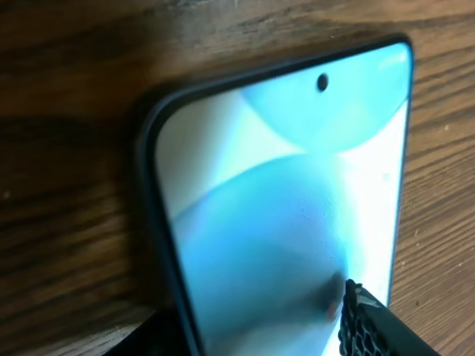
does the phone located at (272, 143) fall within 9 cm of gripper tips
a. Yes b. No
a
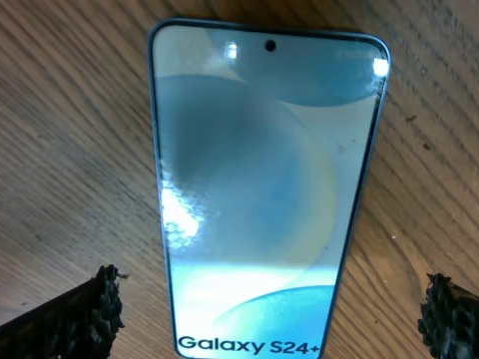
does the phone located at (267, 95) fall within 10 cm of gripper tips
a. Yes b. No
a
